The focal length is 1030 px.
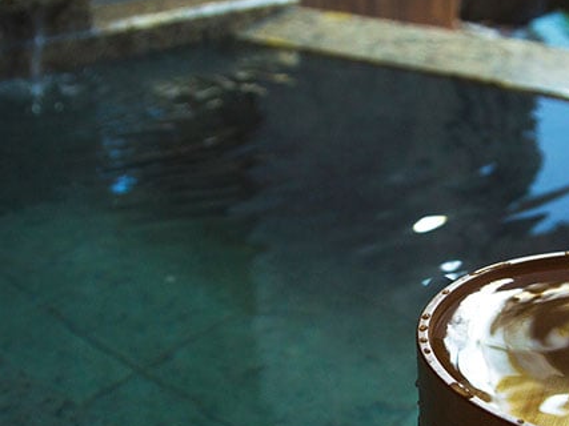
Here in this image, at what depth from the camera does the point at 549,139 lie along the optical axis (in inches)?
131

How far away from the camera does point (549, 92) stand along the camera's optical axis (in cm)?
361

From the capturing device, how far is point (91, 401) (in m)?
1.99

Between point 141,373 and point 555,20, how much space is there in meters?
7.68

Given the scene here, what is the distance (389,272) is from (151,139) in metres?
1.27

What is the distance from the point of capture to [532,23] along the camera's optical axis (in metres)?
9.17

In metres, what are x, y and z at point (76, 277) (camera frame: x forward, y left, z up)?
(2.52, 0.50, -0.16)

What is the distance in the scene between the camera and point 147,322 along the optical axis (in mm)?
2302

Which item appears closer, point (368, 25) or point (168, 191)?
point (168, 191)

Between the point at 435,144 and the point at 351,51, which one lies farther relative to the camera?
the point at 351,51

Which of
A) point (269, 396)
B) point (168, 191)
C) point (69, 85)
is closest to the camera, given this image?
point (269, 396)

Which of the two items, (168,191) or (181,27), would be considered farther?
(181,27)

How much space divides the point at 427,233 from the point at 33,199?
1137 millimetres

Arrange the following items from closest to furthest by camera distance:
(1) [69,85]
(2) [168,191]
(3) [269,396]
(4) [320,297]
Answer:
1. (3) [269,396]
2. (4) [320,297]
3. (2) [168,191]
4. (1) [69,85]

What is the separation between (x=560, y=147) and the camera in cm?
325

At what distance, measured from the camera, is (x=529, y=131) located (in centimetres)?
339

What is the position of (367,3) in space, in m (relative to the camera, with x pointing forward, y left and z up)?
(6.55, -0.53, 1.32)

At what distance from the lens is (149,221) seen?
2831 millimetres

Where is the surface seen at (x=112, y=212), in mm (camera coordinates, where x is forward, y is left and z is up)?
(2896, 476, 0)

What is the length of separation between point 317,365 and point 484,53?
2.35 metres

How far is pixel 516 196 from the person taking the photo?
9.61 feet

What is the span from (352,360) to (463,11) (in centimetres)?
704

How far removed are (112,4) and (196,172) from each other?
6.47ft
